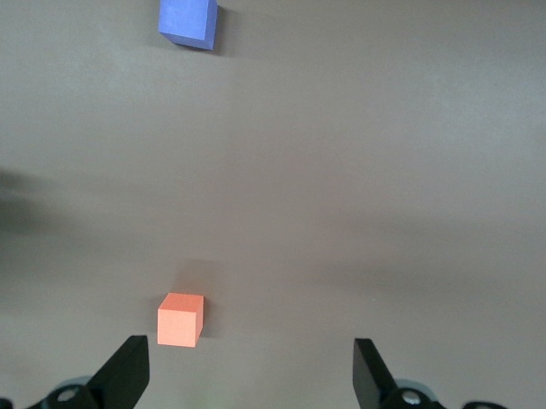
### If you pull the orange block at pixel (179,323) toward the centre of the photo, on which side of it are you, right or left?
Right.

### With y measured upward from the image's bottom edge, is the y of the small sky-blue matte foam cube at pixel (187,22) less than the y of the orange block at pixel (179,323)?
No.

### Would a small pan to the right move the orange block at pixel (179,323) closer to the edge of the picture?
Yes.

